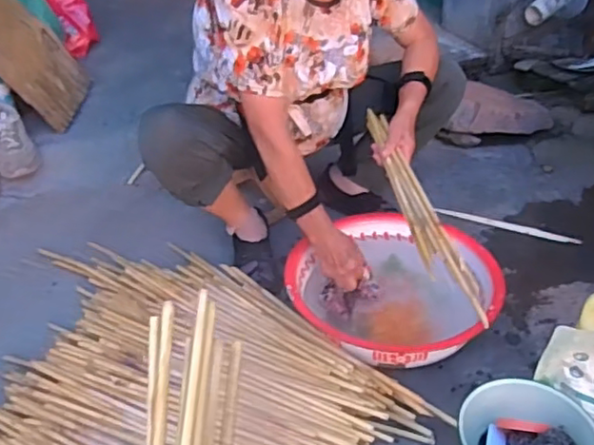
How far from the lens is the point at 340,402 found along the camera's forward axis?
95.1 cm

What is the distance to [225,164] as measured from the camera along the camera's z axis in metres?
1.159

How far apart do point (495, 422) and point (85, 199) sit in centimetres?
109.5

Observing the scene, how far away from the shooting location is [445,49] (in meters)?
2.035

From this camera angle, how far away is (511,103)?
1.647m

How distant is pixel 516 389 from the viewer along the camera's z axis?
928mm

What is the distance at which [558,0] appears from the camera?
6.151ft

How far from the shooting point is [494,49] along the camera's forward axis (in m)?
1.978

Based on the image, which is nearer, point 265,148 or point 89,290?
point 265,148

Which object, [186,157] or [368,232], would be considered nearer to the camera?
[186,157]

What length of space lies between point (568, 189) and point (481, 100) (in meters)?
0.329

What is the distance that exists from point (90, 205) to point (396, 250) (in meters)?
0.750

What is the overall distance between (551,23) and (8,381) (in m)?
1.761

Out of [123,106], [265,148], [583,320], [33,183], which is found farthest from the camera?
[123,106]

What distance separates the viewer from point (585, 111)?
1765 mm

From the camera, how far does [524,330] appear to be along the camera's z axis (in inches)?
44.88

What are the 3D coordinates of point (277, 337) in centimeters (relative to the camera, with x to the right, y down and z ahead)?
(-3.2, 19.4, 107.5)

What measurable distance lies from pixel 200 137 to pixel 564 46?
136.5 cm

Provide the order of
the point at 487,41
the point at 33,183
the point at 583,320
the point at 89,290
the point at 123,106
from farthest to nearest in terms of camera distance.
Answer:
the point at 487,41, the point at 123,106, the point at 33,183, the point at 89,290, the point at 583,320

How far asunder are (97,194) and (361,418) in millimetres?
949

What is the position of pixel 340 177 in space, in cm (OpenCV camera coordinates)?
(9.8, -10.2, 141.7)

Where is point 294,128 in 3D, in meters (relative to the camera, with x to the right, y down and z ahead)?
(-0.004, -0.179, 1.213)

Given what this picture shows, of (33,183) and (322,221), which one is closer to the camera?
(322,221)
